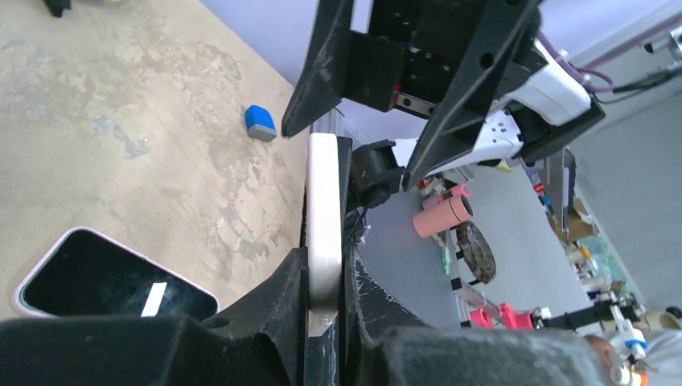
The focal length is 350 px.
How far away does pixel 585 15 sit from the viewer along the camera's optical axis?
0.645 m

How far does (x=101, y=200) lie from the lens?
318mm

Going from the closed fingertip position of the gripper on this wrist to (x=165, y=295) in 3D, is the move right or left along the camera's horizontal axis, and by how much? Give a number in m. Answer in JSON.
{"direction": "left", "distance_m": 0.159}

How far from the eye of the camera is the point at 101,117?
35.3 cm

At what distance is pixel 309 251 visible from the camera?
4.83 inches

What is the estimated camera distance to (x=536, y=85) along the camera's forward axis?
38.8cm

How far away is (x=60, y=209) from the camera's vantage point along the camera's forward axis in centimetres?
29.0

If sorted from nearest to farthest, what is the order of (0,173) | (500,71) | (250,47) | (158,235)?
(500,71), (0,173), (158,235), (250,47)

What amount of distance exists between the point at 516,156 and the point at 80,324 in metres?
0.574

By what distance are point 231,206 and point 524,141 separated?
427 mm

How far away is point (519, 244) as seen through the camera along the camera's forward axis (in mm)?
2666

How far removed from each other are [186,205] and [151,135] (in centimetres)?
9.0

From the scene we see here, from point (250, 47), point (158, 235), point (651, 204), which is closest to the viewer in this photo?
point (158, 235)

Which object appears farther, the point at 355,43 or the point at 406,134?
the point at 406,134

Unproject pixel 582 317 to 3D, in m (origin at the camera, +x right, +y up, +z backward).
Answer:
(0.694, -0.355, -1.003)

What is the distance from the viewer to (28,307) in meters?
0.239

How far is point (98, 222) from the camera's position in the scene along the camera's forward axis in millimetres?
308

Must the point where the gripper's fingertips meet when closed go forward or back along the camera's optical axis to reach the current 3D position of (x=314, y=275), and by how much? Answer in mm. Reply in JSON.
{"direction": "back", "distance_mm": 29}

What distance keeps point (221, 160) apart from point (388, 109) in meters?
0.284

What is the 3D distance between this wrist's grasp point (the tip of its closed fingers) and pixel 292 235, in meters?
0.369

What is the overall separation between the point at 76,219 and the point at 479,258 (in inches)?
69.78

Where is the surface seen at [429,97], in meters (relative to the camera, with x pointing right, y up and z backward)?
(0.059, 0.070, -0.246)

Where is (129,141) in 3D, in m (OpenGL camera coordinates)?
(-0.232, 0.058, -0.366)

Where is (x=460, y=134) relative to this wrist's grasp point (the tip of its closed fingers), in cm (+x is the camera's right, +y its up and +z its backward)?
(8.2, 6.5, -7.6)

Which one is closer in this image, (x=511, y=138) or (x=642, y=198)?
(x=511, y=138)

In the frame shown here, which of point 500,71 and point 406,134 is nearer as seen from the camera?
point 500,71

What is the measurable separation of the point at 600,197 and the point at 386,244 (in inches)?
111.43
